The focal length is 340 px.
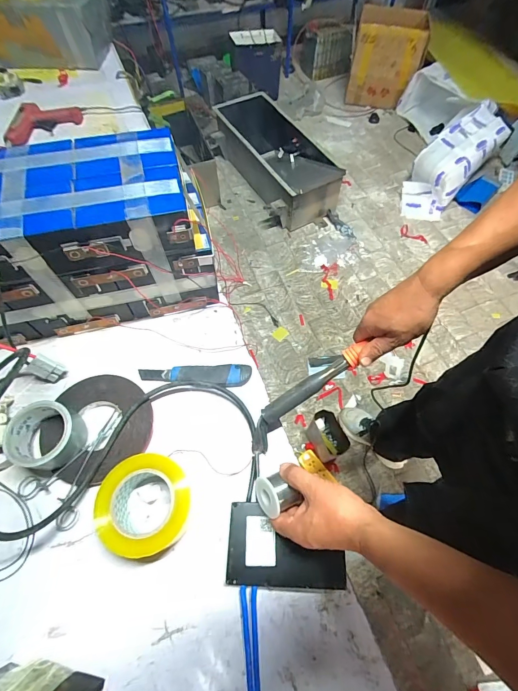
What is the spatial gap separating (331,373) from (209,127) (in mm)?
2230

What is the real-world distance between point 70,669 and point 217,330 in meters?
0.508

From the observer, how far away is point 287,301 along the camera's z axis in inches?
61.67

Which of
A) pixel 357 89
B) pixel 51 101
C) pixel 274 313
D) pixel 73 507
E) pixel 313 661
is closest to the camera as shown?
pixel 313 661

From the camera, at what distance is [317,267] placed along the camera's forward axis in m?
1.625

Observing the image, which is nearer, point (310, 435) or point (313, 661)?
point (313, 661)

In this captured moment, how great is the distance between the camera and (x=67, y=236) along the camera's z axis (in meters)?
0.465

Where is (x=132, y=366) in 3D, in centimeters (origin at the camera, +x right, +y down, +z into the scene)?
(-22.2, 3.7, 60.3)

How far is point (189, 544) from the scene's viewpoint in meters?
0.489

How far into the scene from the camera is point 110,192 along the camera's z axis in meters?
0.483

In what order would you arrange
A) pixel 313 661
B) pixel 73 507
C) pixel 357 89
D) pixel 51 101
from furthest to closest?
pixel 357 89, pixel 51 101, pixel 73 507, pixel 313 661

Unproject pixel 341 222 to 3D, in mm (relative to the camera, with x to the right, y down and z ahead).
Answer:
(431, -641, 1747)

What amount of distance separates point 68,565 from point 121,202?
0.512 m

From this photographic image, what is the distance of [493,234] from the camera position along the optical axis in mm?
352

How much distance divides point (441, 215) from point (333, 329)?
92.7 centimetres

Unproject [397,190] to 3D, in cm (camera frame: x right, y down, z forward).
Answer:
(76.9, -85.7, 184.7)

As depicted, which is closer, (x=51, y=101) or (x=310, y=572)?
(x=310, y=572)

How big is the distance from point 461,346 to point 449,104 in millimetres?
1488

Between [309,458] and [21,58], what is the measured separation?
1664 mm

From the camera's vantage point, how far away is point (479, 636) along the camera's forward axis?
10.04 inches

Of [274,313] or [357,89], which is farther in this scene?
[357,89]

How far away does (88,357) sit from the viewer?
61.4cm

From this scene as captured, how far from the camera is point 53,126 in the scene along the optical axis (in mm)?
959
